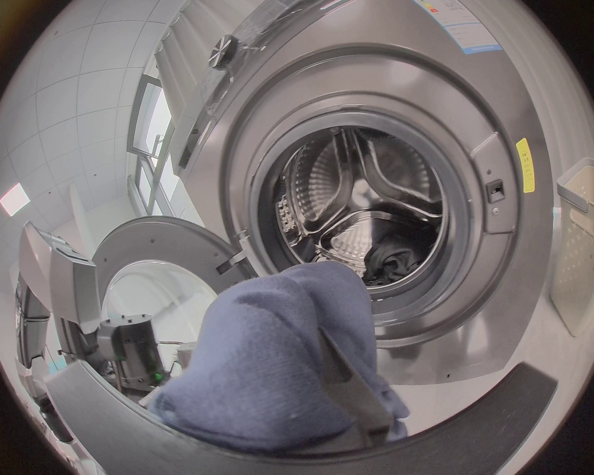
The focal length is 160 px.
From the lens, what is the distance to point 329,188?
18.55 inches

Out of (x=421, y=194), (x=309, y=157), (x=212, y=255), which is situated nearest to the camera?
(x=212, y=255)

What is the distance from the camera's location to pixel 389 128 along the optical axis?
0.124m

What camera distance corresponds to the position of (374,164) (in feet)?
1.237

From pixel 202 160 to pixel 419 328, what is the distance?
1.585ft

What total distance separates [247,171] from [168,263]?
219 millimetres

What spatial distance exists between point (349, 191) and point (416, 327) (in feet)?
1.210

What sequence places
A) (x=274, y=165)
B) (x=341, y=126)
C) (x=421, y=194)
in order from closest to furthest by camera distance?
1. (x=341, y=126)
2. (x=274, y=165)
3. (x=421, y=194)

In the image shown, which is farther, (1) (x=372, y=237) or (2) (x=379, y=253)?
(1) (x=372, y=237)

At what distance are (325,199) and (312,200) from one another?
44 mm

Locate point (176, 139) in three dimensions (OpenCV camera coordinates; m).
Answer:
(-0.270, -0.219, 0.271)

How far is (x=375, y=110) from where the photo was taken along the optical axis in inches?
4.86

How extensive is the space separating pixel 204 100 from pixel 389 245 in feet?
1.405

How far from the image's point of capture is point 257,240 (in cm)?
28.7

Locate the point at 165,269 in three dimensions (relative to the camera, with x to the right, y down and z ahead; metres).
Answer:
(-0.243, 0.059, 0.241)

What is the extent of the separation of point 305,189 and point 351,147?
195mm

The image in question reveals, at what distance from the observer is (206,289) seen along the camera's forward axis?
26.7 centimetres

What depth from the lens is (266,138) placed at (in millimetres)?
196

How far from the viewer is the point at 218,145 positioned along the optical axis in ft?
0.751

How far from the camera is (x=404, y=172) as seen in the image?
355 millimetres

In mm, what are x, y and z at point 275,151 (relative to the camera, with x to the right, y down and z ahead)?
(-28, -111, 193)

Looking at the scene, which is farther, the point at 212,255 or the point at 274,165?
the point at 212,255

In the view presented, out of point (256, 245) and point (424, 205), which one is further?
point (424, 205)
